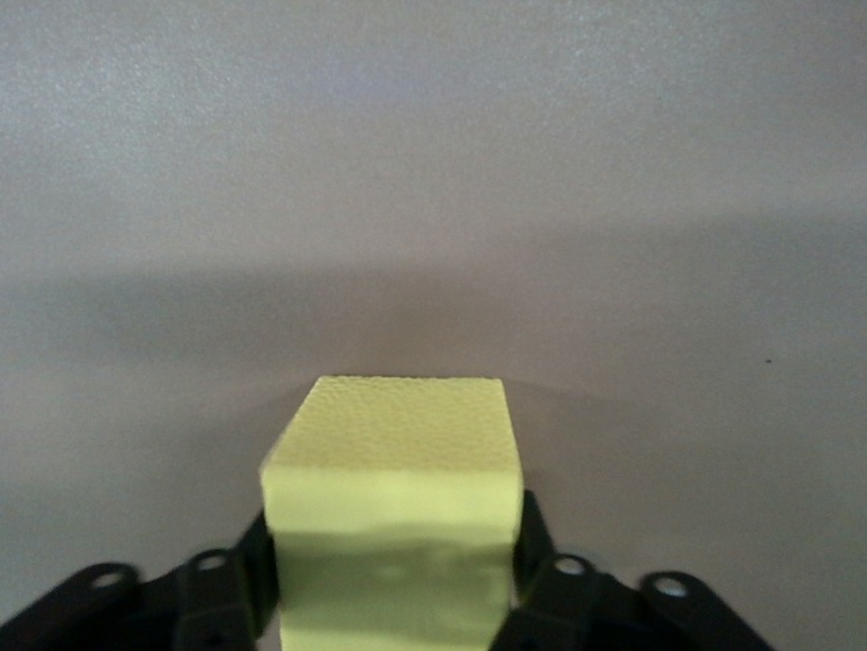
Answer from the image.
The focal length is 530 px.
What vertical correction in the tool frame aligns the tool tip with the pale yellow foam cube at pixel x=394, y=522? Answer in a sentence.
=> In the end effector frame, the vertical misalignment between the approach axis and the pale yellow foam cube at pixel x=394, y=522 is 0.021 meters up.
